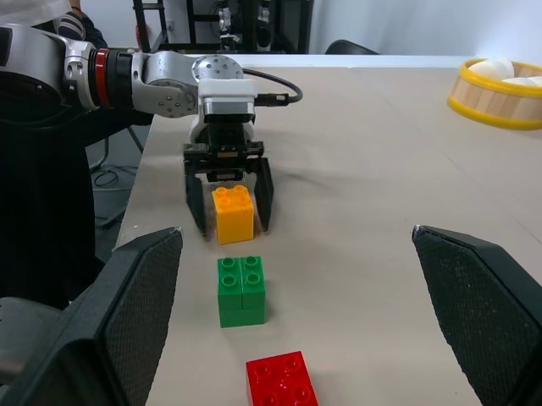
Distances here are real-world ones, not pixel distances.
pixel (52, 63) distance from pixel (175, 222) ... 18.2 centimetres
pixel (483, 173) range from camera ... 40.7 centimetres
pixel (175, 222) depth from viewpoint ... 31.2 centimetres
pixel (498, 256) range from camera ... 7.2 centimetres
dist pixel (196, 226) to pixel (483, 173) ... 35.0 centimetres
